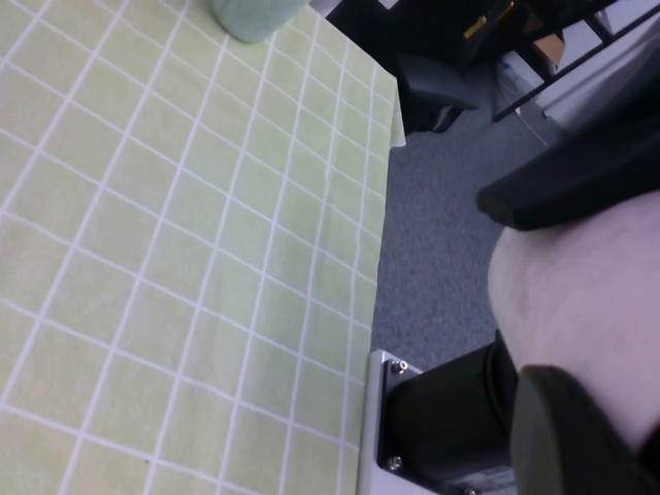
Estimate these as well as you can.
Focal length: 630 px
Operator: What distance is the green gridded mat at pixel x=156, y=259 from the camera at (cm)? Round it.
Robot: 36 centimeters
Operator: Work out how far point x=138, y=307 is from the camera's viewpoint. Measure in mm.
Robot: 345 millimeters
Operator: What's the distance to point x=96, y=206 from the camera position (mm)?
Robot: 350 millimeters
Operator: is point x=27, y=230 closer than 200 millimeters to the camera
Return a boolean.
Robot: False
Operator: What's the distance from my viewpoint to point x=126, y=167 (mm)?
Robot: 374 millimeters
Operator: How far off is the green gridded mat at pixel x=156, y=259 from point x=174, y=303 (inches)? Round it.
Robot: 1 inch
